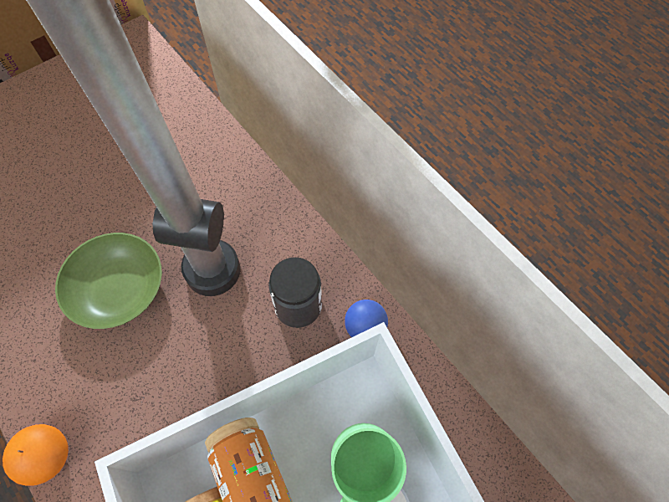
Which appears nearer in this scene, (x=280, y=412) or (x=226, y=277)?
(x=280, y=412)

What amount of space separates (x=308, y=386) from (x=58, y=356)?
1.285ft

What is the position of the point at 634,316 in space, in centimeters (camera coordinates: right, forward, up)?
(90.1, 159.0, -19.7)

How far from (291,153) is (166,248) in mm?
487

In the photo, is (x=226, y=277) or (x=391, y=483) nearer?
(x=391, y=483)

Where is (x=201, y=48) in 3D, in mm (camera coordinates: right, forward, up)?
(-518, 2054, 784)

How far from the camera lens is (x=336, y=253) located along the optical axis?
902 millimetres

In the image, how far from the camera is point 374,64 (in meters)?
2.027

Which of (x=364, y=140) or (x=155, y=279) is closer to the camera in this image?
(x=155, y=279)

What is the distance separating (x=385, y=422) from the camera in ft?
2.552

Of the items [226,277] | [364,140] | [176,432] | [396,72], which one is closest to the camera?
[176,432]

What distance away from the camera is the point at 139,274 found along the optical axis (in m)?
0.876

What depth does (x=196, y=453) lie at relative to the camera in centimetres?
75.6

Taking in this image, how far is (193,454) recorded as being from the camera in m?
0.755

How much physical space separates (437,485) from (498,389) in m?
0.388

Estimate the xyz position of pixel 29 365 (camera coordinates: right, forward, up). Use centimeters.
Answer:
(-46.8, 81.2, -17.5)

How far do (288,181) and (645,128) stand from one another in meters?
1.559

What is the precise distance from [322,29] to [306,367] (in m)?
1.750

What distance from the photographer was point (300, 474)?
74.5 centimetres

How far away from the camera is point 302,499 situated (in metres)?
0.732

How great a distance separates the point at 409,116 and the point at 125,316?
1372mm

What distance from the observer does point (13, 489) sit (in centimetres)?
136.5

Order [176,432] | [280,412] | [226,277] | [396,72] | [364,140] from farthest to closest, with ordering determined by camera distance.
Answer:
[396,72] → [364,140] → [226,277] → [280,412] → [176,432]
